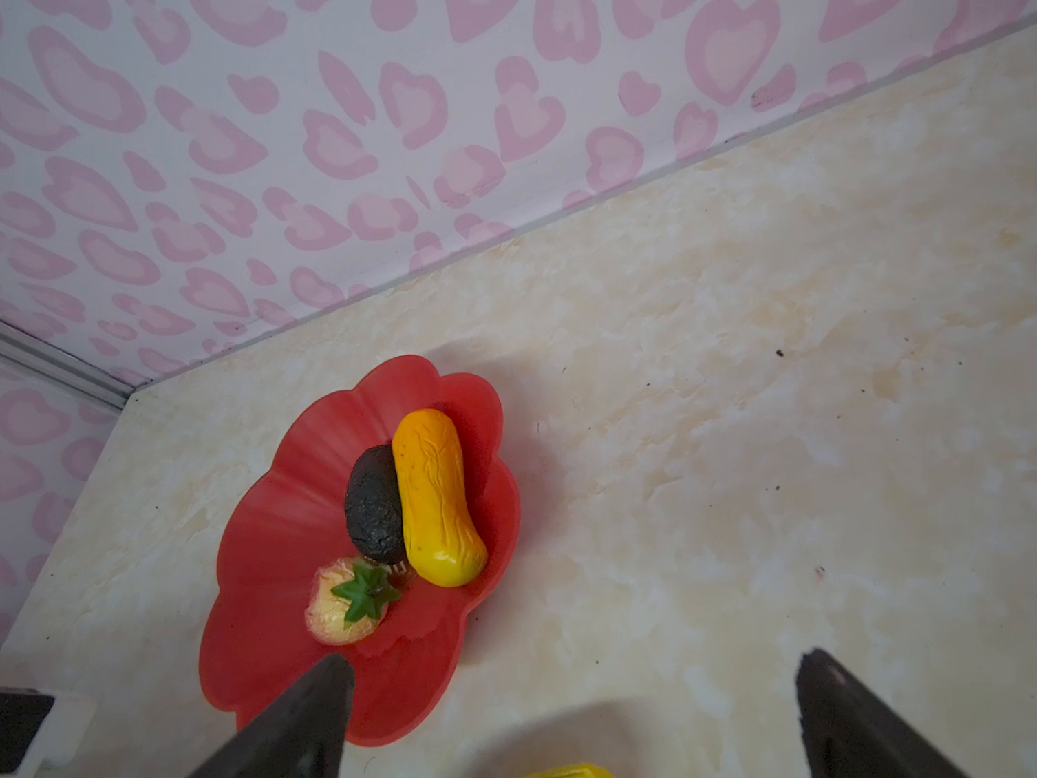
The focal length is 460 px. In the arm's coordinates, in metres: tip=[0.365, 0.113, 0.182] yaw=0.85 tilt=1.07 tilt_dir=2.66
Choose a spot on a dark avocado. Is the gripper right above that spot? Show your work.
Dark avocado: pixel (374, 514)
Spot straight below the gripper: (706, 703)
Error right in the image ≈ -0.193 m
Error up in the image ≈ 0.105 m
Image right, in the arm's axes = (cos(yaw), sin(yaw)) = (cos(0.85), sin(0.85)) = (0.660, 0.751)
Image up, in the arm's axes = (-sin(yaw), cos(yaw)) = (-0.751, 0.660)
Move = error right * image right + error up * image up = -0.193 * (0.660, 0.751) + 0.105 * (-0.751, 0.660) = (-0.206, -0.076) m
New position = tip + move = (0.365, 0.113) + (-0.206, -0.076) = (0.159, 0.037) m
Length of the move = sqrt((-0.206)^2 + (-0.076)^2) = 0.220 m
Lined up (within 0.02 m)? 0.220 >= 0.02, so no
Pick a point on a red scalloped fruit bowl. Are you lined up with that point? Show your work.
Red scalloped fruit bowl: pixel (287, 535)
Spot straight below the gripper: (706, 703)
Error right in the image ≈ -0.302 m
Error up in the image ≈ 0.112 m
Image right, in the arm's axes = (cos(yaw), sin(yaw)) = (cos(0.85), sin(0.85)) = (0.660, 0.751)
Image up, in the arm's axes = (-sin(yaw), cos(yaw)) = (-0.751, 0.660)
Move = error right * image right + error up * image up = -0.302 * (0.660, 0.751) + 0.112 * (-0.751, 0.660) = (-0.283, -0.153) m
New position = tip + move = (0.365, 0.113) + (-0.283, -0.153) = (0.082, -0.040) m
Length of the move = sqrt((-0.283)^2 + (-0.153)^2) = 0.322 m
Lined up (within 0.02 m)? 0.322 >= 0.02, so no
